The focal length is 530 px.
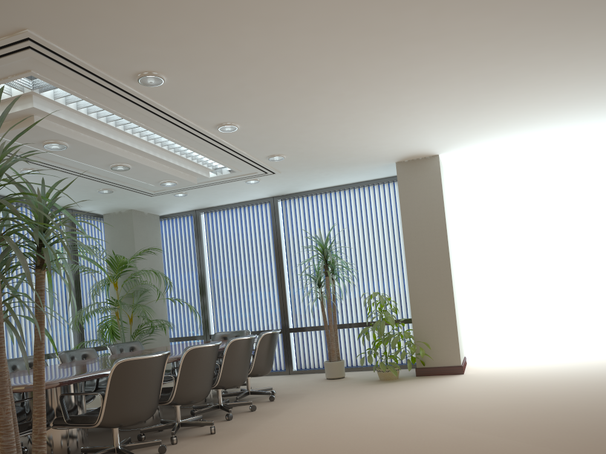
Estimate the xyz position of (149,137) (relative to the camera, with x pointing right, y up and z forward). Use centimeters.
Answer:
(-165, 95, 586)

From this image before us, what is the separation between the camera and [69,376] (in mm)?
3995

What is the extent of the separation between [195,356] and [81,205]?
4766mm

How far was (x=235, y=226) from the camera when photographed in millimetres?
9527

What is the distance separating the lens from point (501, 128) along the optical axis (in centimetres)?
663

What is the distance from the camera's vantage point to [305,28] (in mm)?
3890

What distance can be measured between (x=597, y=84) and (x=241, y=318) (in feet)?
20.8

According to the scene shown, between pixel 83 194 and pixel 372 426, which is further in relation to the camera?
pixel 83 194

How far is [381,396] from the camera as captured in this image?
235 inches

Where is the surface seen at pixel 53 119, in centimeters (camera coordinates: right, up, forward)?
(-218, 93, 478)

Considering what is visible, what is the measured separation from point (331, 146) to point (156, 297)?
4.56m

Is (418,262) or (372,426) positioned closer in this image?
(372,426)

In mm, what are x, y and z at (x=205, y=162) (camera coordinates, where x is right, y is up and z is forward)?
(-1241, 811, 6946)

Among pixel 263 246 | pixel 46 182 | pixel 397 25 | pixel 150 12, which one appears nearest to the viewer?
pixel 150 12

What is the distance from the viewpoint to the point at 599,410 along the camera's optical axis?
4409 mm

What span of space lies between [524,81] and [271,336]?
386cm

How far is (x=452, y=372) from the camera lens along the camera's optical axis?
280 inches

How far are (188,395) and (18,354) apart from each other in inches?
158

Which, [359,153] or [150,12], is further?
[359,153]

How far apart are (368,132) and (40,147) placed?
3444 millimetres

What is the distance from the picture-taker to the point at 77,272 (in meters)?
8.56

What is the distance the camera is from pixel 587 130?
7061mm

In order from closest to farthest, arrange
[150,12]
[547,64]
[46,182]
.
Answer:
[150,12], [547,64], [46,182]
